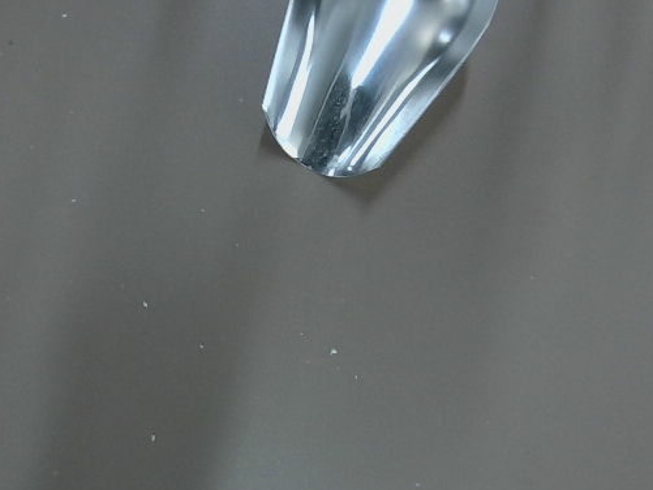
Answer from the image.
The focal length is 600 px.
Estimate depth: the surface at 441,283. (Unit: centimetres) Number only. 32.4
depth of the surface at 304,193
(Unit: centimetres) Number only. 32.4
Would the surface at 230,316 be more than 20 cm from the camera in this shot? Yep
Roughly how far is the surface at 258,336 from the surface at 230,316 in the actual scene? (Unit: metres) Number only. 0.019
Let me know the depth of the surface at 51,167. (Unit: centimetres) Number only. 31.9
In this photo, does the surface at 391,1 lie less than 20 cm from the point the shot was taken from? Nope
